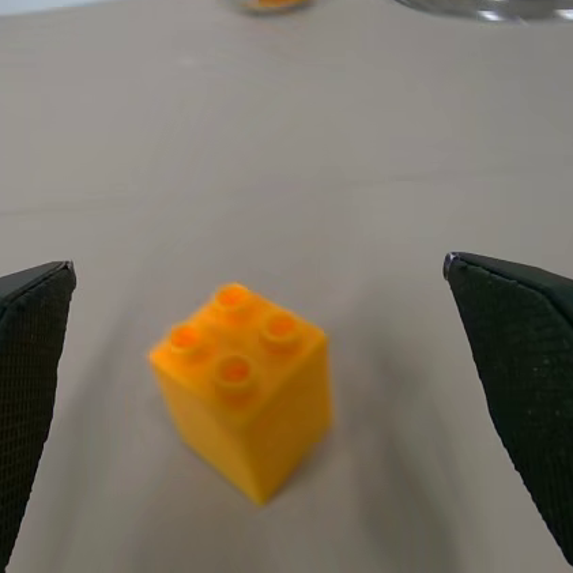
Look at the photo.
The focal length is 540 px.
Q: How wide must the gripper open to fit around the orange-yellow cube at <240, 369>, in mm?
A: 50 millimetres
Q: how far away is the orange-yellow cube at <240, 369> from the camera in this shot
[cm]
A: 13.1 centimetres
